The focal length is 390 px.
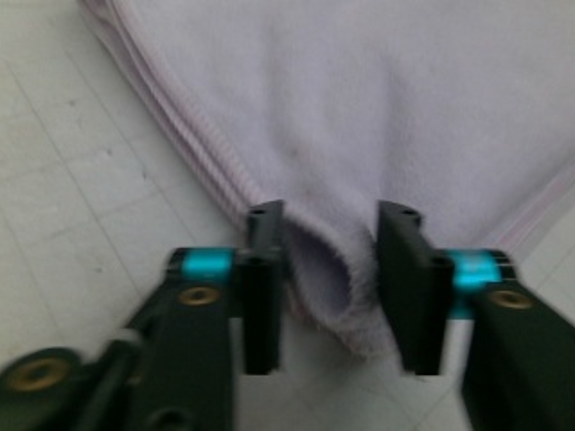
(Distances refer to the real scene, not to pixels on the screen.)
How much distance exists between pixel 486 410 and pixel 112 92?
144 mm

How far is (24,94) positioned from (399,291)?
0.14 meters

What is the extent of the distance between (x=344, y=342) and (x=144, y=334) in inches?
1.93

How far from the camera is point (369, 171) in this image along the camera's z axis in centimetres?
13.2

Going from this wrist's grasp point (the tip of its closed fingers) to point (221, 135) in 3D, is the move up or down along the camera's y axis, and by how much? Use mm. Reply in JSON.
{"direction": "up", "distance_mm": 31}

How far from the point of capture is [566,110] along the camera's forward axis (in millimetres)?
192

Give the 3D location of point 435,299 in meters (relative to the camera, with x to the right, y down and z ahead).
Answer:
(0.028, 0.016, 0.073)

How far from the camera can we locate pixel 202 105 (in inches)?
5.07

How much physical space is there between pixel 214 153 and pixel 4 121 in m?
0.07

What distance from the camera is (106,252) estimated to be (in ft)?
0.35

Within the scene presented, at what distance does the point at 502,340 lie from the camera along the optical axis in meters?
0.06

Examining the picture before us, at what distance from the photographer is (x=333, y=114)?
14.7cm

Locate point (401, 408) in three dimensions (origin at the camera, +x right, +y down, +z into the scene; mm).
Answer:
(30, 51, 102)

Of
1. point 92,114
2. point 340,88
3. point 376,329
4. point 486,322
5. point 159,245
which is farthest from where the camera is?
point 340,88

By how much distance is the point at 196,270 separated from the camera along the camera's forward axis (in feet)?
0.25

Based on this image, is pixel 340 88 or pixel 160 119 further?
pixel 340 88

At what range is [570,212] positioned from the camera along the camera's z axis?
161 mm

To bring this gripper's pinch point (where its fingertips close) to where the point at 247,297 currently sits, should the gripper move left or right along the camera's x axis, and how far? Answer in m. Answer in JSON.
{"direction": "left", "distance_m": 0.018}

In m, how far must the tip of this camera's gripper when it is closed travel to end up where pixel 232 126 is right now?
0.05

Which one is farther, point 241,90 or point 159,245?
point 241,90

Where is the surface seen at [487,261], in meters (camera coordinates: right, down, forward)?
(0.040, 0.009, 0.078)

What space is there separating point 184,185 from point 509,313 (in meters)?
0.09

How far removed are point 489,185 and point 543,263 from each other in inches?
1.34

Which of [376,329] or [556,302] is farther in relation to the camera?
[556,302]

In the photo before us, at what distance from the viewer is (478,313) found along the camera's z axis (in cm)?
6.9

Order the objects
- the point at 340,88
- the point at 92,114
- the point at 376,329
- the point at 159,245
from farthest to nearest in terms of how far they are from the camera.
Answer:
the point at 340,88, the point at 92,114, the point at 159,245, the point at 376,329

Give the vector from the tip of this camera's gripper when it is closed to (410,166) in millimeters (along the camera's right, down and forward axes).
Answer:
(33, -25, 28)
